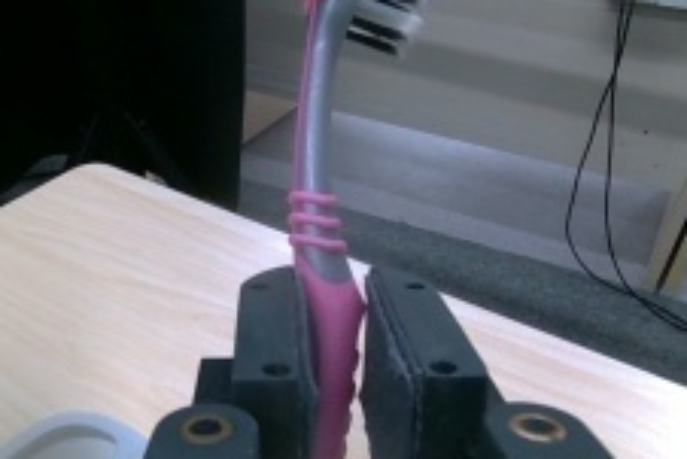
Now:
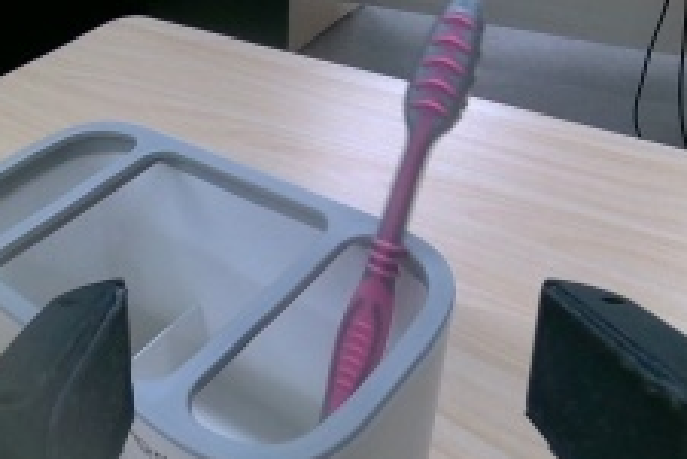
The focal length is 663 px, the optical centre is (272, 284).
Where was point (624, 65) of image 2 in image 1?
[556, 173]
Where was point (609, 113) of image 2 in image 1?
[542, 217]
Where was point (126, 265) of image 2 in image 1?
out of view
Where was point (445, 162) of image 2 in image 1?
hidden
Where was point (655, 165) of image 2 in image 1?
[589, 378]
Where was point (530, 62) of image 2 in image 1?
[470, 169]
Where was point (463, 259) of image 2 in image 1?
out of view
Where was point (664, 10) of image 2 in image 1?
[590, 134]
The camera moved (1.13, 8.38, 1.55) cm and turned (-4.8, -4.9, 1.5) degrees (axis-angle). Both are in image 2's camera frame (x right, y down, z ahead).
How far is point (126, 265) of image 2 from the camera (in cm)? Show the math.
In image 1: out of view, so can't triangulate
Depth ≈ 24.7 cm
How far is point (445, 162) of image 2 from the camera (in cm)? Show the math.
In image 1: hidden, so can't triangulate
Depth ≈ 38.5 cm
